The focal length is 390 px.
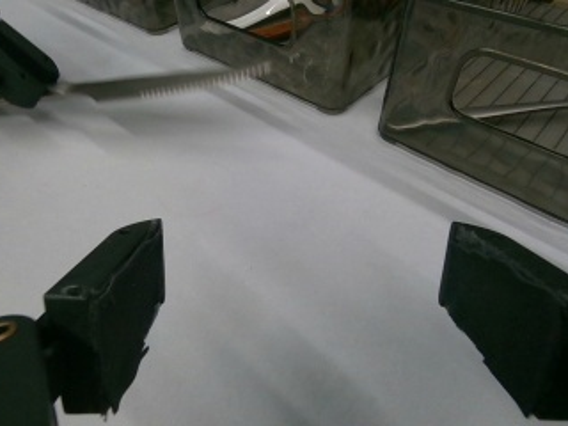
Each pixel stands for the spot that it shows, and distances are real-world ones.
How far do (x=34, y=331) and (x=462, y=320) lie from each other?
3.44 inches

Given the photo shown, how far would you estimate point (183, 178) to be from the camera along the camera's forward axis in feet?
0.652

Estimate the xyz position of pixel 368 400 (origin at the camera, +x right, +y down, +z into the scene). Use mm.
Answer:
(28, 62, 128)

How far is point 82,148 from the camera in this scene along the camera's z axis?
0.711 feet

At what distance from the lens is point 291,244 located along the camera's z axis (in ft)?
0.560

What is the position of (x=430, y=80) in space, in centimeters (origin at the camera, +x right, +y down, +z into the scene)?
(6.7, -6.1, 18.1)

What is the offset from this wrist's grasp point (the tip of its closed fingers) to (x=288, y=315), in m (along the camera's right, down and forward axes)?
(-0.001, 0.033, 0.036)

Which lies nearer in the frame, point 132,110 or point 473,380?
point 473,380

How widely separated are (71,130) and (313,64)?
14.9 centimetres

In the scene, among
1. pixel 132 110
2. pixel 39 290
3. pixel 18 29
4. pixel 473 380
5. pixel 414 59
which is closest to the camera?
pixel 473 380

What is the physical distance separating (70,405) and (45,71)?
0.211 metres

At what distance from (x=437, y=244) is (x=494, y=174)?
0.157ft

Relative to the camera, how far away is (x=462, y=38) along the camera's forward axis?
161 millimetres

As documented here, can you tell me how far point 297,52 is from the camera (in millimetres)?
221

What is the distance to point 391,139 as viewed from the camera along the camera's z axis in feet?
0.703

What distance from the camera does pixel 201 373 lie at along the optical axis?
13.4cm

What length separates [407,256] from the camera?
0.542ft

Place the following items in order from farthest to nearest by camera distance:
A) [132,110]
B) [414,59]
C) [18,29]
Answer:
[18,29] > [132,110] > [414,59]

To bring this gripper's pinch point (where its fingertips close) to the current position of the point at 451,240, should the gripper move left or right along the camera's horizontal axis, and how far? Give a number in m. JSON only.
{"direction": "right", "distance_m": 0.037}

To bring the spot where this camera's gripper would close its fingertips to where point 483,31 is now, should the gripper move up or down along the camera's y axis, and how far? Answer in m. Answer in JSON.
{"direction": "up", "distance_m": 0.078}

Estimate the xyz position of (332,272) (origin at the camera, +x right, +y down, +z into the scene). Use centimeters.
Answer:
(2.0, 2.5, 16.1)

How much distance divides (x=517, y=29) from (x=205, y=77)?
161 millimetres

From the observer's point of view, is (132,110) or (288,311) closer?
(288,311)

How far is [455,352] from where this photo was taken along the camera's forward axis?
0.454ft

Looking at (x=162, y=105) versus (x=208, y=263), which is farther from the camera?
(x=162, y=105)

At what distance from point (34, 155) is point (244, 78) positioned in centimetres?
13.8

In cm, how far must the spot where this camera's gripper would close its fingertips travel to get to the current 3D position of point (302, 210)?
7.2
